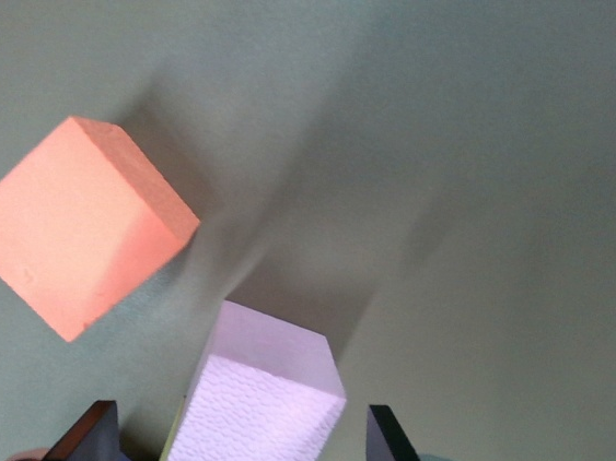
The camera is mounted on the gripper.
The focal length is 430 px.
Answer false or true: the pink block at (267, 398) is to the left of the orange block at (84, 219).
false
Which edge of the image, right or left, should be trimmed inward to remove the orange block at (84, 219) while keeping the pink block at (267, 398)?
left
